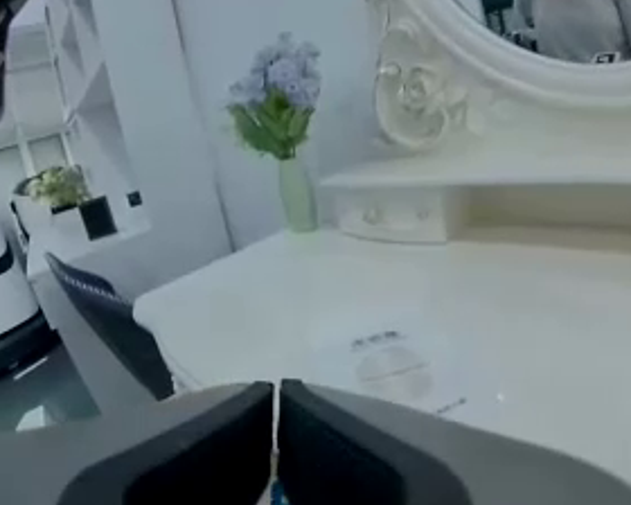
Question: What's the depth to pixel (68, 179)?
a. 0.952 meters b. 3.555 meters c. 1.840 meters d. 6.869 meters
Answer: a. 0.952 meters

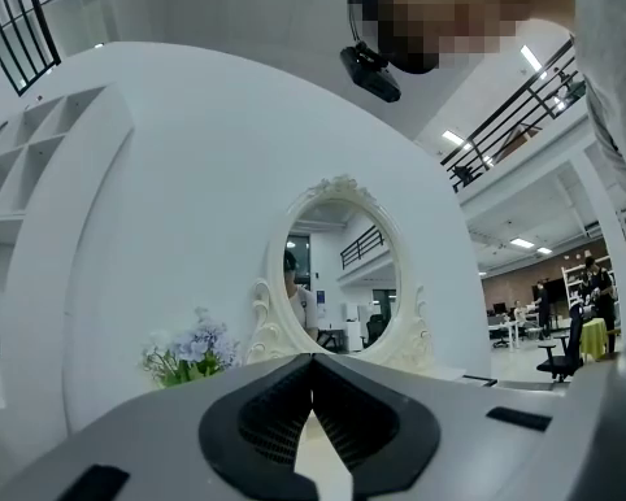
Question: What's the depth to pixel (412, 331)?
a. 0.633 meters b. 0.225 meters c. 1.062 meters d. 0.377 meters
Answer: a. 0.633 meters

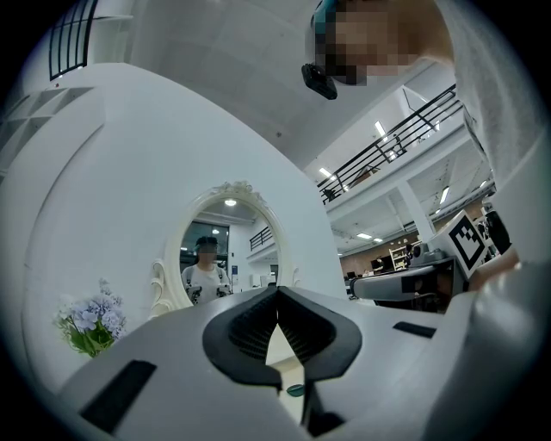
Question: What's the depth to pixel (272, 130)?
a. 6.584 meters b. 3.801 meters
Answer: b. 3.801 meters

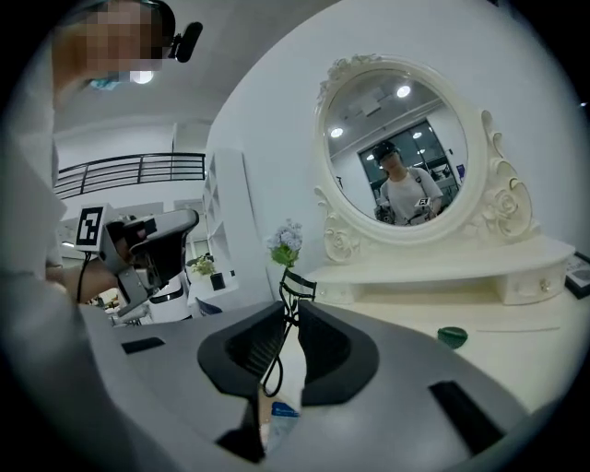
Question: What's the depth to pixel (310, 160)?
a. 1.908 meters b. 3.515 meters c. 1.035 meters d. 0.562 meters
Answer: d. 0.562 meters

